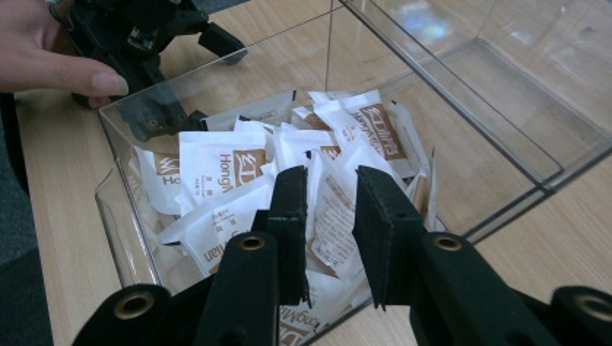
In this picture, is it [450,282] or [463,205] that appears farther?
[463,205]

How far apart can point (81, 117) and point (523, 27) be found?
409mm

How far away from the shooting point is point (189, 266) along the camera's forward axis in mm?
156

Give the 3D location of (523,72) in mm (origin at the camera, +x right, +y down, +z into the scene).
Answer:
(208, -97, 302)

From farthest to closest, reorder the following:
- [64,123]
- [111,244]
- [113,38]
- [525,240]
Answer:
[64,123] > [525,240] > [113,38] > [111,244]

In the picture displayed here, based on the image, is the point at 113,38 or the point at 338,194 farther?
the point at 113,38

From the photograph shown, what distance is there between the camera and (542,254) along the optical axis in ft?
0.719

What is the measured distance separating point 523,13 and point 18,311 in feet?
1.664

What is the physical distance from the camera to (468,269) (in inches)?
2.37

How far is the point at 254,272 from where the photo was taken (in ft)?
0.200

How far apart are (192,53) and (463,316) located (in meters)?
0.336

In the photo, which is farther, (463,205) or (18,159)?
(18,159)

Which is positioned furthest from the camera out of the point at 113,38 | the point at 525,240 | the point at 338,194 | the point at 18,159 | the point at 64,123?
the point at 18,159

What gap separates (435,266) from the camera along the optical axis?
0.062m

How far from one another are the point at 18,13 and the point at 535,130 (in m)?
0.390

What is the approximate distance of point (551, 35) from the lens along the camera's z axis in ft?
0.908

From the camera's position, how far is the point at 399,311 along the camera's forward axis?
0.202 metres

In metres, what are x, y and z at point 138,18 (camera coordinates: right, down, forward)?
(-0.107, -0.098, 0.199)

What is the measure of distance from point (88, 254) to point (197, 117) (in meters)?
0.125

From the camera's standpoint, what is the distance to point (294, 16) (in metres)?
0.350

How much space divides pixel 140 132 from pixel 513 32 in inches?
13.05

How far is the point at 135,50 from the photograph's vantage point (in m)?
0.211

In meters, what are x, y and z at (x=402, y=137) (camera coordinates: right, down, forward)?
(0.061, -0.022, 0.200)
